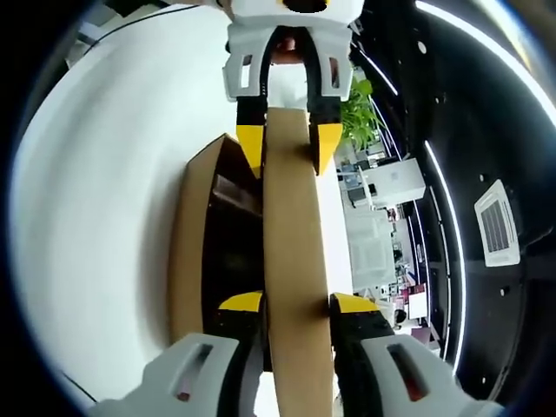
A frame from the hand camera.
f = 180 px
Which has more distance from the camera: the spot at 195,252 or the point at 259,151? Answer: the spot at 195,252
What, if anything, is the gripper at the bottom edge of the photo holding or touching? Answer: The gripper appears to be holding a brown, cardboard-like object between its yellow-tipped fingers.
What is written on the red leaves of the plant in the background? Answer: The leaves of the plant are green rather than red, and no writing is visible on them.
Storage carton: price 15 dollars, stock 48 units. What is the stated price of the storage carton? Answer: 15 dollars
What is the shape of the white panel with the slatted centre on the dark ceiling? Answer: Roughly square
